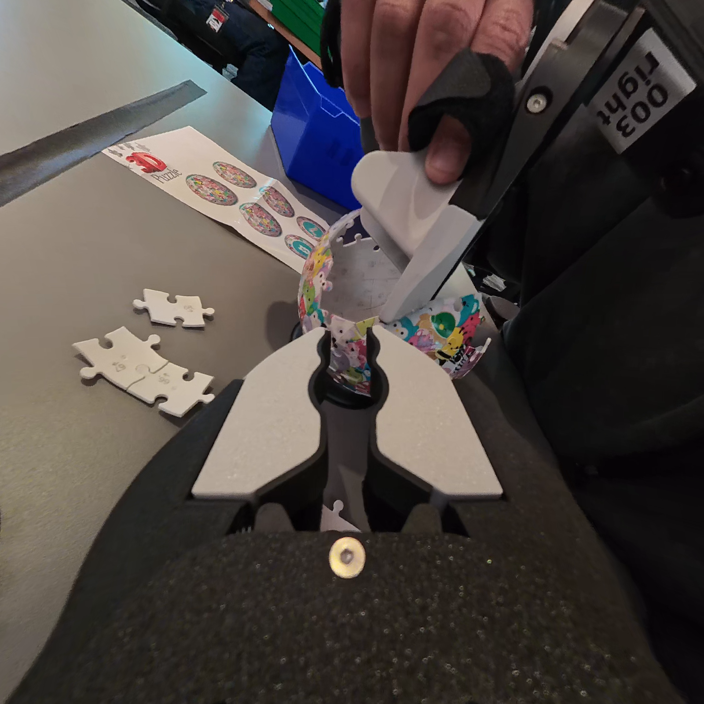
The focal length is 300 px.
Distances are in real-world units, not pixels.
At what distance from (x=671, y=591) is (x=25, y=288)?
52.0 centimetres

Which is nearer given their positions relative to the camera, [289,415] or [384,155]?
[289,415]

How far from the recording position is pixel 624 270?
306mm

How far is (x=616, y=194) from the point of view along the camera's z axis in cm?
30.3

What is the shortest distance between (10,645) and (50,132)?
293 millimetres

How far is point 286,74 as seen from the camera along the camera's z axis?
0.45 metres

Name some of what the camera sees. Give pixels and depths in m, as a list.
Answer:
- table (76, 267): 0.163 m

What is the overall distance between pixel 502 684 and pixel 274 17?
5.917ft

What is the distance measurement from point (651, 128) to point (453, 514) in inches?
7.39

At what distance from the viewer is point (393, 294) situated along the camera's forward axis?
131 millimetres

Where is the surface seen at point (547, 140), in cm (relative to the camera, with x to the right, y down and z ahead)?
(7.1, -7.7, 10.7)

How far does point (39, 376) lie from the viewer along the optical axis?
0.412 ft

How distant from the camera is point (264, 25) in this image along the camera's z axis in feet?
4.83

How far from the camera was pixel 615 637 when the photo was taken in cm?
4.4

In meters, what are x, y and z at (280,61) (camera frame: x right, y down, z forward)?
(-0.369, -1.503, 1.527)

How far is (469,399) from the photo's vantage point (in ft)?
0.28

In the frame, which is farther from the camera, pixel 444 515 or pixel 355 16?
pixel 355 16

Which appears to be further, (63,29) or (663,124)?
(63,29)
